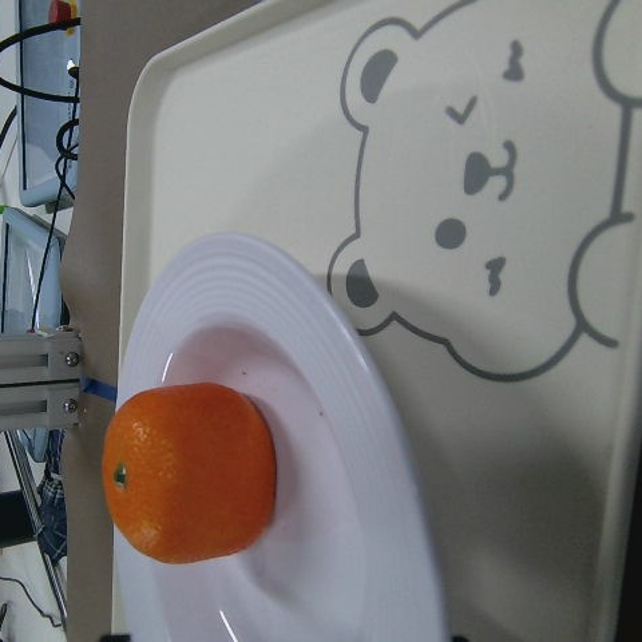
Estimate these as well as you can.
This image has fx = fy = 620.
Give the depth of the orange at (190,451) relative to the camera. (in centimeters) 21.5
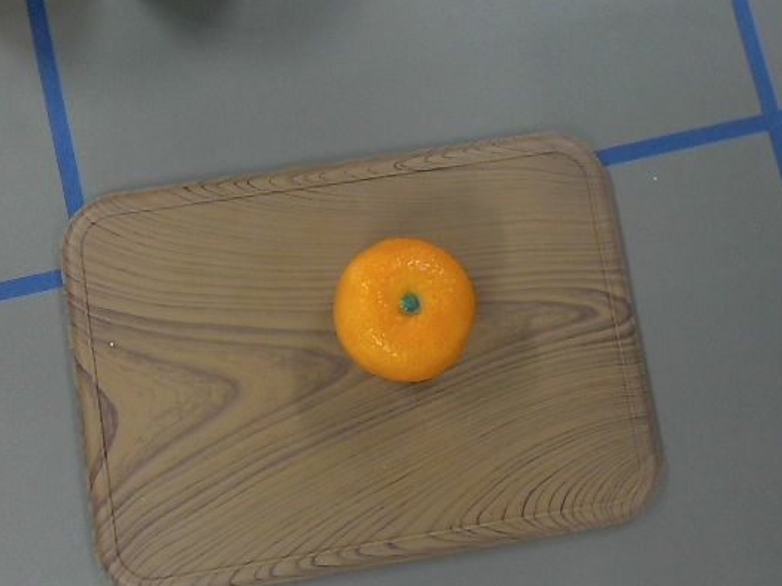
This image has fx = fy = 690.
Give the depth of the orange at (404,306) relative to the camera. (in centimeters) 32.1
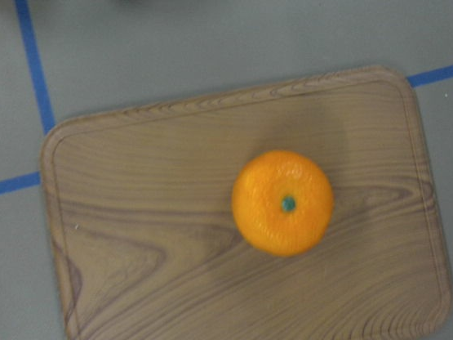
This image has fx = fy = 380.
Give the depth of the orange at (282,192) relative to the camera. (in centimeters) 24.7
